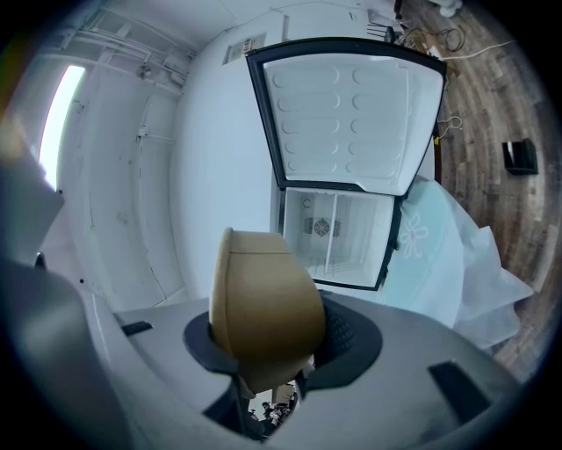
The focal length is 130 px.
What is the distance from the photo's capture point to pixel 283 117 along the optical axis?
0.286 m

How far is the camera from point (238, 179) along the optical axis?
1.131m

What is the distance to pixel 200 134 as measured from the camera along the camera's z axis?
45.80 inches

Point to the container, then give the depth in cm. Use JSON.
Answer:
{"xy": [264, 300], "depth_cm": 7.1}

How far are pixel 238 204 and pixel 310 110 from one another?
103.8 cm

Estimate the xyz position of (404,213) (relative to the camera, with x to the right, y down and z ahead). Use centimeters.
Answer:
(44.6, -3.8, 37.8)

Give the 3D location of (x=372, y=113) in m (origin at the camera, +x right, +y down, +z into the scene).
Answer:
(0.211, -0.254, 0.217)

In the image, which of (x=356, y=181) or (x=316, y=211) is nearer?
(x=356, y=181)

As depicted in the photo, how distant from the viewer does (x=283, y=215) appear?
1.754 ft

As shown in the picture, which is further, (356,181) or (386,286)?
(386,286)

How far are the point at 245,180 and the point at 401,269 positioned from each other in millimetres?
1182

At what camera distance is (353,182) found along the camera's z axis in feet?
1.196

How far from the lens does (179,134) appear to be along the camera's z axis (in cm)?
126.0

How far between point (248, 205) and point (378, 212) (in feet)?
3.198

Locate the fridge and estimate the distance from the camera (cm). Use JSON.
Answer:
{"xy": [338, 231], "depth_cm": 67.2}

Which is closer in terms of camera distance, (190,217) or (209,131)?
(209,131)

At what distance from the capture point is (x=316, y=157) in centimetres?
35.6

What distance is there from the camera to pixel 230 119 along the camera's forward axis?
1.024 metres

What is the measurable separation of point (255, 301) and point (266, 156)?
3.640ft
